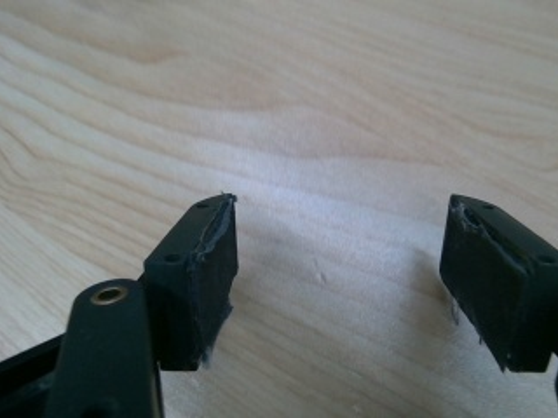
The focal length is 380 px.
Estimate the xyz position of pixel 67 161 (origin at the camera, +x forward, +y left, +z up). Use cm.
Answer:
(13.8, 7.3, 1.7)

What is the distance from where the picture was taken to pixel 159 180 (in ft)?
0.428

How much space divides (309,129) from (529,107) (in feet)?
0.268

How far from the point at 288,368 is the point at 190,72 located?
11.6 cm

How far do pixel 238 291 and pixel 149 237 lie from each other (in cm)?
3.4

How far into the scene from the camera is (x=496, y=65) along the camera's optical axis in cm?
14.2

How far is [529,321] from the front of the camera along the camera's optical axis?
66 millimetres

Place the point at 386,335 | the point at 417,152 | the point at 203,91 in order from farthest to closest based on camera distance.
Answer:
the point at 203,91 > the point at 417,152 > the point at 386,335

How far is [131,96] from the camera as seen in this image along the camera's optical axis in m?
0.149

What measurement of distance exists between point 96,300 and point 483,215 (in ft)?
0.258

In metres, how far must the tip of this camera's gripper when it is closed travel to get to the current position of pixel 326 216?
0.009

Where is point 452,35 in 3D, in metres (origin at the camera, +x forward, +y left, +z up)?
(0.151, -0.072, 0.072)

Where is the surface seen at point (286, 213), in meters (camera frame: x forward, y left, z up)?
(0.121, -0.003, -0.001)

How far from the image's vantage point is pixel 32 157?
13.9cm

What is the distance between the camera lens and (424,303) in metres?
0.104

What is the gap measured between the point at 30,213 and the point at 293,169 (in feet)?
0.284

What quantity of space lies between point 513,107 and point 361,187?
6.7cm

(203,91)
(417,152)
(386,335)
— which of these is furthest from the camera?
(203,91)

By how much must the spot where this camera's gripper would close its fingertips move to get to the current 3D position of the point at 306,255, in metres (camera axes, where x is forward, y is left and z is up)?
(0.002, 0.010, -0.007)

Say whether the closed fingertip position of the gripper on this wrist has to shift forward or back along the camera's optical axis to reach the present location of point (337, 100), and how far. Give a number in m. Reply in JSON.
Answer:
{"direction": "forward", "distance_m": 0.028}

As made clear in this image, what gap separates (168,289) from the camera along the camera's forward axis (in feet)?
0.230

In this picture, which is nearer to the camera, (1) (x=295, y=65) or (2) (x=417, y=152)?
(2) (x=417, y=152)

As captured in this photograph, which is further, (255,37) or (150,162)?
(255,37)

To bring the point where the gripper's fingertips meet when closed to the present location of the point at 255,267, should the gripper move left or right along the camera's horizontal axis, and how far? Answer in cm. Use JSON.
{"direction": "left", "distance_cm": 2.5}

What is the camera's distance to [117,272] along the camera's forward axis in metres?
0.117

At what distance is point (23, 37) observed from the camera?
17.0 cm
